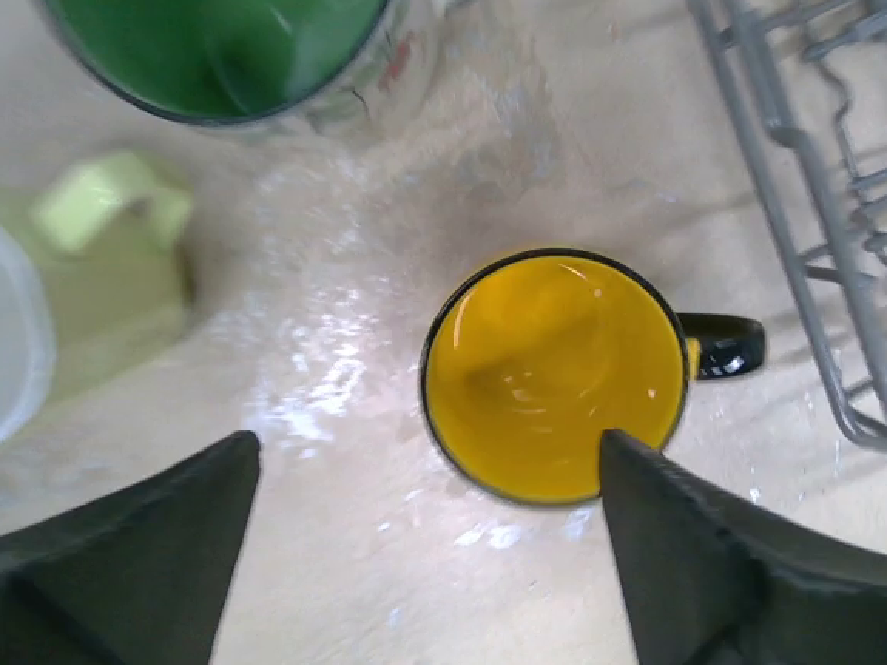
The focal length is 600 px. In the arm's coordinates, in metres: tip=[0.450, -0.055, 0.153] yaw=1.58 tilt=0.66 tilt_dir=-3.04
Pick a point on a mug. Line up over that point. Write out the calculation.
Mug: pixel (554, 349)
Where the gripper would land: (448, 384)
Error right in the picture ≈ 0.044 m
Error up in the picture ≈ 0.001 m
Picture right, in the arm's axes = (cos(yaw), sin(yaw)) = (cos(1.58), sin(1.58)) = (-0.009, 1.000)
Picture up, in the arm's axes = (-sin(yaw), cos(yaw)) = (-1.000, -0.009)
Move = error right * picture right + error up * picture up = 0.044 * (-0.009, 1.000) + 0.001 * (-1.000, -0.009) = (-0.001, 0.044) m
New position = tip + move = (0.450, -0.055) + (-0.001, 0.044) = (0.449, -0.011) m
Length of the move = sqrt((-0.001)^2 + 0.044^2) = 0.044 m
Already lined up (within 0.02 m)? 0.044 >= 0.02, so no
